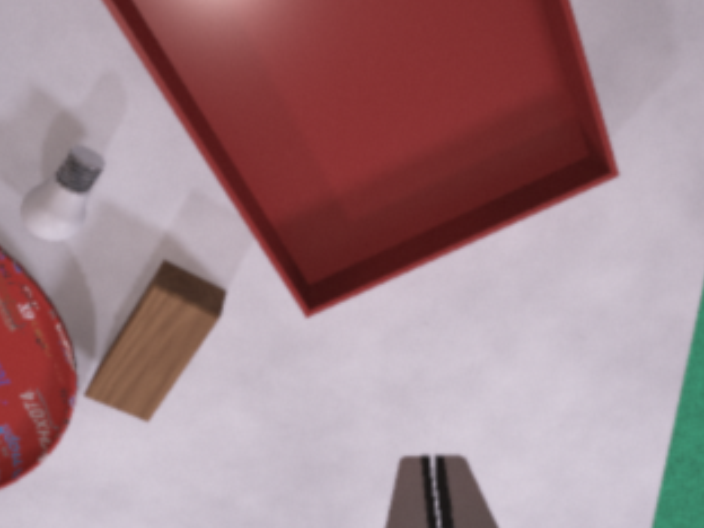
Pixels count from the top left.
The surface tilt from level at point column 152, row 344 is 0 degrees.
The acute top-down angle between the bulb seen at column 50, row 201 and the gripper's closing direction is 49 degrees.
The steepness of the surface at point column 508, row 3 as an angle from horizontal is 0 degrees.
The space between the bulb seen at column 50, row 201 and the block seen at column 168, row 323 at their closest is 3 cm.
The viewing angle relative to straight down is 29 degrees.
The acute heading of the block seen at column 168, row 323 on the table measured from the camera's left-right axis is 56 degrees.
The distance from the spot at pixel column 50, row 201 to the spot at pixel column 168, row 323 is 6 cm.
